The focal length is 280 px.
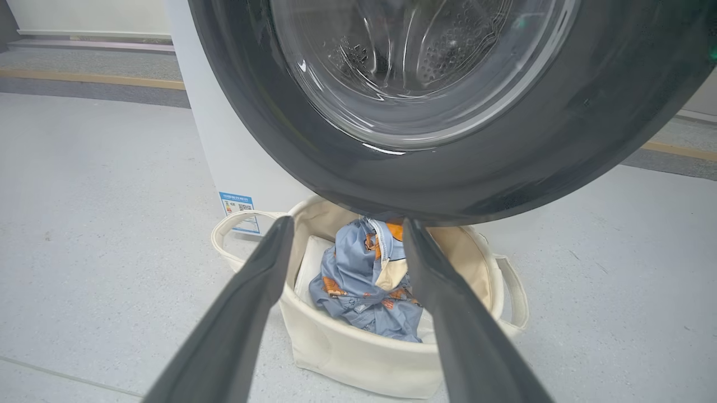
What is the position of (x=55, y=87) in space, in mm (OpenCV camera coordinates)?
(-1472, -538, 1258)

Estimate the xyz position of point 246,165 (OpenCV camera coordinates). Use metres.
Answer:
(-0.204, -0.057, 0.506)

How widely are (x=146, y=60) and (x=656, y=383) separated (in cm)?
202.9

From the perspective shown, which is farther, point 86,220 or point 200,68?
point 86,220

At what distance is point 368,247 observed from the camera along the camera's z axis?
0.388 m

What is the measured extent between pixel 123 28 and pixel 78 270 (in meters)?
1.271

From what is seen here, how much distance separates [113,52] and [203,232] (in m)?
1.327

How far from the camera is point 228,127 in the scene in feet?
1.491

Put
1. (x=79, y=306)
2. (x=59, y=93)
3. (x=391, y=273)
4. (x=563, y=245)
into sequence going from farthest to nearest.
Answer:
(x=59, y=93) > (x=563, y=245) > (x=79, y=306) > (x=391, y=273)

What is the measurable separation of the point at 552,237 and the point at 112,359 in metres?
1.012

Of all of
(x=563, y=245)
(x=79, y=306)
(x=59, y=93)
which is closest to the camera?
(x=79, y=306)

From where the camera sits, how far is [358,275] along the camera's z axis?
15.63 inches

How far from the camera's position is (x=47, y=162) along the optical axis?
2.854ft

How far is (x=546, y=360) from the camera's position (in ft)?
1.656

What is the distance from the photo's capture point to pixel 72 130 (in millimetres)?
1033

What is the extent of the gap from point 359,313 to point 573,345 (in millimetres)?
457

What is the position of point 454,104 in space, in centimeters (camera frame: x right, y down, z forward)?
(13.8, -13.3, 39.4)

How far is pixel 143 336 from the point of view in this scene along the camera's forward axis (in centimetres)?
49.1

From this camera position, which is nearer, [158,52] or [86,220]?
[86,220]

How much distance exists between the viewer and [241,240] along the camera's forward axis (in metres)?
0.676

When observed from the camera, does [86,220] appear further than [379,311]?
Yes

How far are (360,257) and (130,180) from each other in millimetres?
846

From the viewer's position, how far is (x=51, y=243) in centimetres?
63.2
